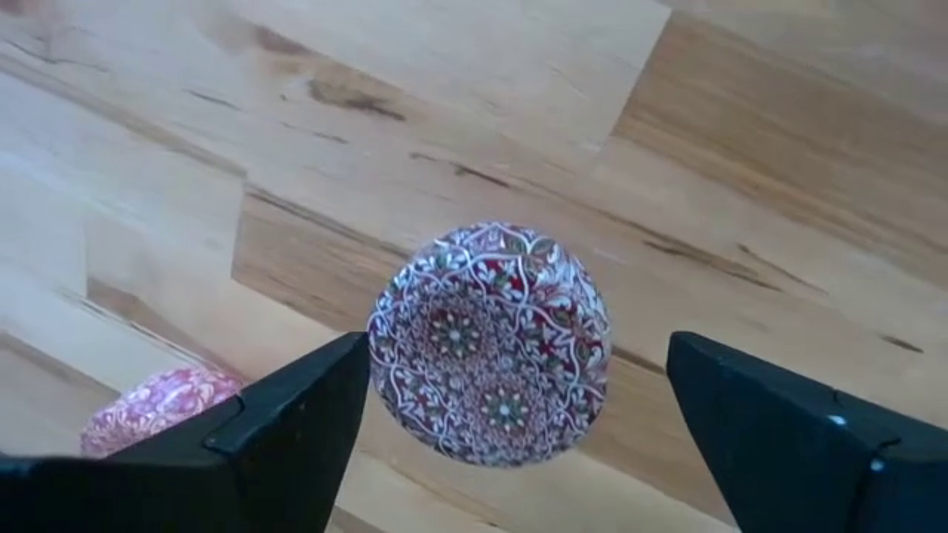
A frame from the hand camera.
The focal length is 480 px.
the pink patterned holder near 182,391 camera depth = 0.162 m
L/R of the pink patterned holder near 182,391 w.r.t. gripper = left
